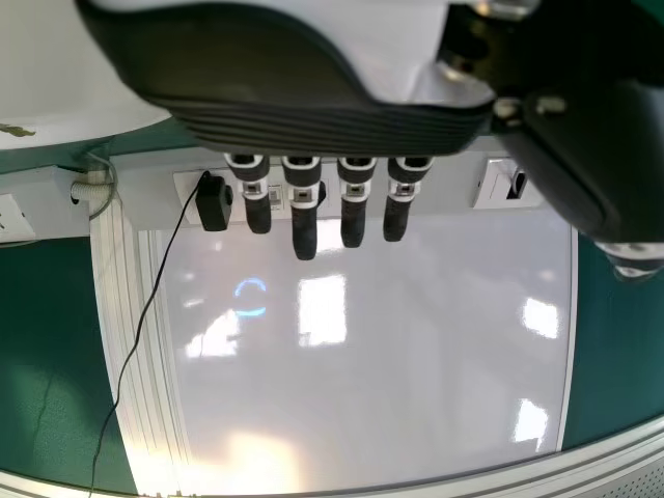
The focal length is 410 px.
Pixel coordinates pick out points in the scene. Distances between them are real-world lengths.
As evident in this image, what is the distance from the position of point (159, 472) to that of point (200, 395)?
170mm

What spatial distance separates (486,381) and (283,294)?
327 millimetres

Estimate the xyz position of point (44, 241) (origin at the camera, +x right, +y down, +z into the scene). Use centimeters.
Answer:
(-42.9, 0.6, 48.4)

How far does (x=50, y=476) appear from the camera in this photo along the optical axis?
52.1cm

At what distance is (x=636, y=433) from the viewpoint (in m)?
0.62

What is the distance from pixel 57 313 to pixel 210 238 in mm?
273

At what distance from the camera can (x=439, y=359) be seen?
547 millimetres

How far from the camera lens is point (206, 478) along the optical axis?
1.748 ft

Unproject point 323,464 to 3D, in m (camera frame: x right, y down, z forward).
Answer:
(-0.029, 0.341, 0.547)

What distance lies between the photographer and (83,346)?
0.51 meters

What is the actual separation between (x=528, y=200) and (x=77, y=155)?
0.59 meters

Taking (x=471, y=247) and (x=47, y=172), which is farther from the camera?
(x=471, y=247)

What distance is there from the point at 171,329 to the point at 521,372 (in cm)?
51.6

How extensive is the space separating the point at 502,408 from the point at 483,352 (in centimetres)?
11.1

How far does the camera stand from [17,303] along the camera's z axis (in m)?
0.49

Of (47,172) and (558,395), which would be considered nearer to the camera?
(47,172)

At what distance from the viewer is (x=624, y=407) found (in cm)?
60.8

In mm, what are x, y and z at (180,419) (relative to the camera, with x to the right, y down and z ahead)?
(-235, 265, 520)

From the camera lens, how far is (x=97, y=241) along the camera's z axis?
19.18 inches

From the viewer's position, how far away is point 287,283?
1.692ft
